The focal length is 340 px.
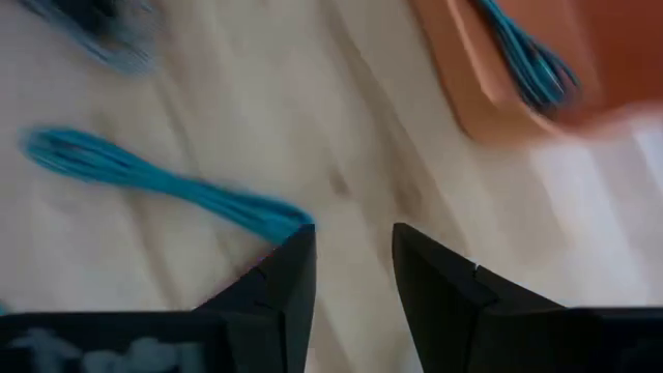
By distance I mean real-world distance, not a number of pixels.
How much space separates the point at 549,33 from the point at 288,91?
0.196m

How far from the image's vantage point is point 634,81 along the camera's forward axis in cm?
20.8

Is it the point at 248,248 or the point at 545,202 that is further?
the point at 545,202

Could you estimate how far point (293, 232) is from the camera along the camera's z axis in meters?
0.203

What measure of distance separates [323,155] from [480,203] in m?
0.113

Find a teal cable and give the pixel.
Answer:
[156,179]

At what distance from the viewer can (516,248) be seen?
9.12 inches

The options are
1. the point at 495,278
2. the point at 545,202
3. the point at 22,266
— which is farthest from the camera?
the point at 545,202

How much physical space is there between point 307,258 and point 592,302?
253mm

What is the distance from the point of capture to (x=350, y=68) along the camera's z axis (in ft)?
0.753

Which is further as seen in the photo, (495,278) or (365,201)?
(365,201)

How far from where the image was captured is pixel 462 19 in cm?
23.7

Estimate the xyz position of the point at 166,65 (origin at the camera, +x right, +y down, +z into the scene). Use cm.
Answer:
(-10.5, -7.6, 21.4)

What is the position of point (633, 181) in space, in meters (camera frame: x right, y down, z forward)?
(0.226, -0.002, 0.249)

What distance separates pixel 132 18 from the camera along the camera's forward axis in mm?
214

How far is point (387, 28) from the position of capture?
0.236 metres

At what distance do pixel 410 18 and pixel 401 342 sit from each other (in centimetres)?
22.1

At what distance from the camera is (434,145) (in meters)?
0.232
